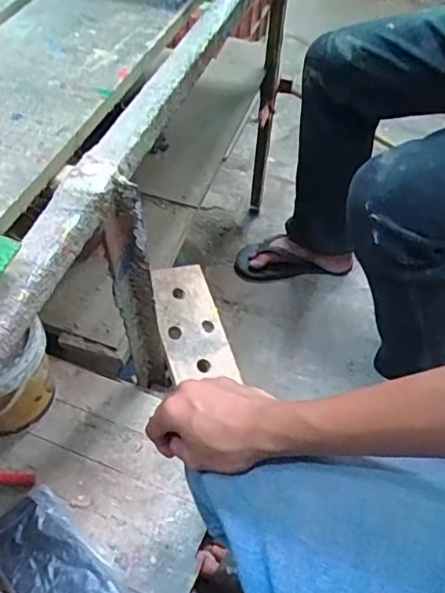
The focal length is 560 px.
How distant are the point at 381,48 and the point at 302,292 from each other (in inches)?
20.54

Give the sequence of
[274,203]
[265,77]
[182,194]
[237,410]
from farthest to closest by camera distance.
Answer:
[274,203], [265,77], [182,194], [237,410]

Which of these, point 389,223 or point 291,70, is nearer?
point 389,223

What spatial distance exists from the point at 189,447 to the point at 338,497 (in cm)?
11.7

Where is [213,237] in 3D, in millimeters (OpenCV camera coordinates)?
(-20, -135, 1277)

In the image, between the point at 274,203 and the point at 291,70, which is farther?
the point at 291,70

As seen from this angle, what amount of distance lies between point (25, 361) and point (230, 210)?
0.840 meters

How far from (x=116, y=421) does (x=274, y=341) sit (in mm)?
479

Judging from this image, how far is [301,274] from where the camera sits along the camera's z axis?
3.935ft

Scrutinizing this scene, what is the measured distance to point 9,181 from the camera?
1.496 ft

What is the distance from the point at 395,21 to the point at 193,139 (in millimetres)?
350

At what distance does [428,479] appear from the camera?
0.384 metres

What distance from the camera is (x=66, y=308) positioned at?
74.9 cm

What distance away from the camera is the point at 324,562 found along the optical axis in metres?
0.381

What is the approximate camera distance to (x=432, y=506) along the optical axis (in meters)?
0.370

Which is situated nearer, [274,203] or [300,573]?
[300,573]

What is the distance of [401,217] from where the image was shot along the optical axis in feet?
1.875

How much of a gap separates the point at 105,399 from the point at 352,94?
57.5 cm

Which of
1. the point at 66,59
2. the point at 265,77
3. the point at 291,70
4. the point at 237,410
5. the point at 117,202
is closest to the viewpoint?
the point at 237,410

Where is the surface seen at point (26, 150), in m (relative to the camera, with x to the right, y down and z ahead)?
(-0.169, -0.126, 0.481)

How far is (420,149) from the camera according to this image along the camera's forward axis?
570 mm

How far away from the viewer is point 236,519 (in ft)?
1.387

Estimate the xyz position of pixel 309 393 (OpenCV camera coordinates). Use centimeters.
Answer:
(16.2, 18.1, 104.0)
